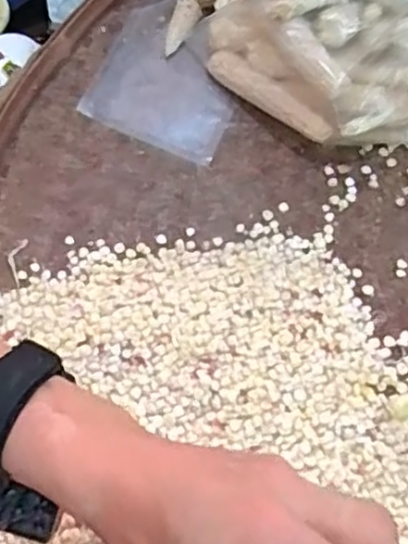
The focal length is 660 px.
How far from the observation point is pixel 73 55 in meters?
0.71

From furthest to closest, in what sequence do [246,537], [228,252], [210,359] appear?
[228,252], [210,359], [246,537]

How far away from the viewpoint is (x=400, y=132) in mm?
716

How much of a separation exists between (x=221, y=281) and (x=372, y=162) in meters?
0.23

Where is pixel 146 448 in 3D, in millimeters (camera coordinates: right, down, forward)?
(-24, 71, 288)

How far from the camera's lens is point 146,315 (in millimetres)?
625

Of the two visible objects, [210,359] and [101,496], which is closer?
[101,496]

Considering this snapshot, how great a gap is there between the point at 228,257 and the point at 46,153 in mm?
223

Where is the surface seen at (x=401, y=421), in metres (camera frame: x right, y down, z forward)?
(0.170, 0.125, 0.617)

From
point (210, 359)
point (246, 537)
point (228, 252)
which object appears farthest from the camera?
point (228, 252)

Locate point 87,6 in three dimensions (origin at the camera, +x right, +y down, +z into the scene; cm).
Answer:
(-13.1, -29.7, 70.1)

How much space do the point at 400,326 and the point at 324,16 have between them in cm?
31.4

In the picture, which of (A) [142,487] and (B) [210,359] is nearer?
(A) [142,487]

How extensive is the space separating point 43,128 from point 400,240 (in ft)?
1.29

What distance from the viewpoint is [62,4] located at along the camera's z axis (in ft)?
2.39

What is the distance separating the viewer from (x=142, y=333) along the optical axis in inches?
24.33

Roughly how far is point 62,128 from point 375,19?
1.149ft

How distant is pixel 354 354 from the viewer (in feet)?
2.10

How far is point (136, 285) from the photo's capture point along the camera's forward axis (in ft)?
2.13

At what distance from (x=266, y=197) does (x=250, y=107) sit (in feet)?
0.34

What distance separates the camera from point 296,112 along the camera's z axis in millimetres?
683

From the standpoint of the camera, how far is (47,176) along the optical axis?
68.8 centimetres

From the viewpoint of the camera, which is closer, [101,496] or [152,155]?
[101,496]
